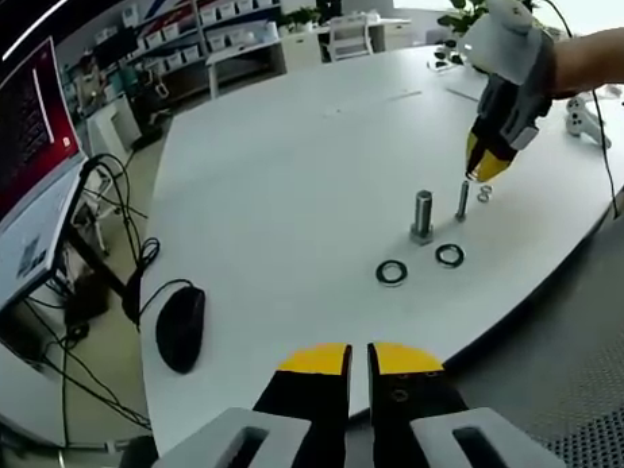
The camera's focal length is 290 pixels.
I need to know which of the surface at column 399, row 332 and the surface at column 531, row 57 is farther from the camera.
surface at column 399, row 332

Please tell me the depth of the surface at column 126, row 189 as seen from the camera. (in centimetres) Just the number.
261.7

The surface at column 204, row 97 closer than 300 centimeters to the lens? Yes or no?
no

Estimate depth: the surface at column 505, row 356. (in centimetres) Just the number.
22.1

